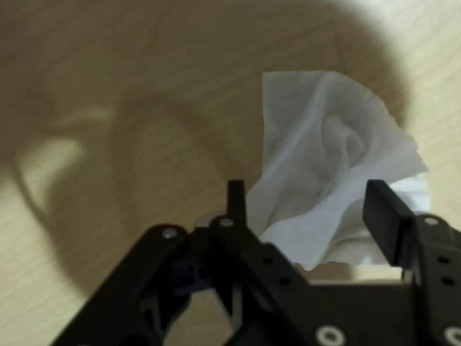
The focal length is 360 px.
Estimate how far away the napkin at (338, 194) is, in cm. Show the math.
Actual size ≈ 10.4 cm
Edges: (336, 73), (340, 262)
Size in pixels = sqrt((340 - 336)^2 + (262 - 73)^2) = 189 px
Distance from the camera = focal length * actual size / size in pixels = 360 * 10.4 / 189 = 19.8 cm
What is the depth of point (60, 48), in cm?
19.5
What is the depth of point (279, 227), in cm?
19.2
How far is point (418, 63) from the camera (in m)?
0.19
